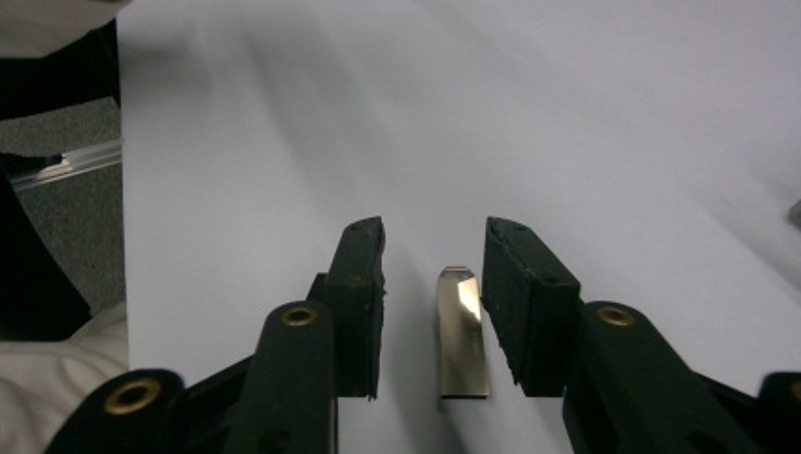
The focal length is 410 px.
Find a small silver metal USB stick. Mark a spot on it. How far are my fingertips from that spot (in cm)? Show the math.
Where the fingertips would meet: pixel (432, 250), depth ≈ 11.2 cm
Small silver metal USB stick: pixel (461, 331), depth ≈ 11.6 cm
Forward = object depth - fingertip depth = 11.6 - 11.2 = 0.4 cm
Right of the fingertips ≈ 0.9 cm
Down from the fingertips ≈ 2.3 cm
Total distance = √(forward² + right² + down²) = √(0.4² + 0.9² + 2.3²) = 2.5 cm
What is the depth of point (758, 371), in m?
0.11
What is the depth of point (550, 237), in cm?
13.7
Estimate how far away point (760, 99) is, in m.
0.18
